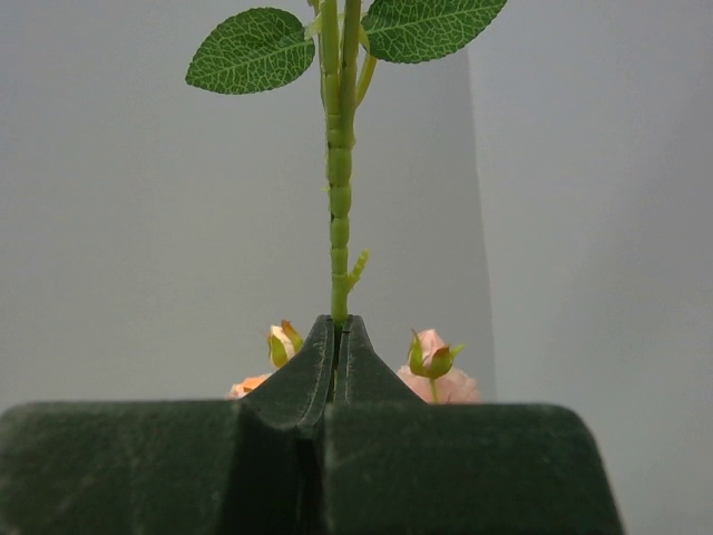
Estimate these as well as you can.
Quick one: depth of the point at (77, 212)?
466 mm
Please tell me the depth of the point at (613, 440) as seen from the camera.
476 mm
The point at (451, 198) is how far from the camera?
588 mm
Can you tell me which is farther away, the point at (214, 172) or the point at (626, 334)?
The point at (214, 172)
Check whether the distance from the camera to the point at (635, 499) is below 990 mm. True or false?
True
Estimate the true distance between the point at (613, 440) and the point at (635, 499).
63 mm
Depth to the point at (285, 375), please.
95 mm
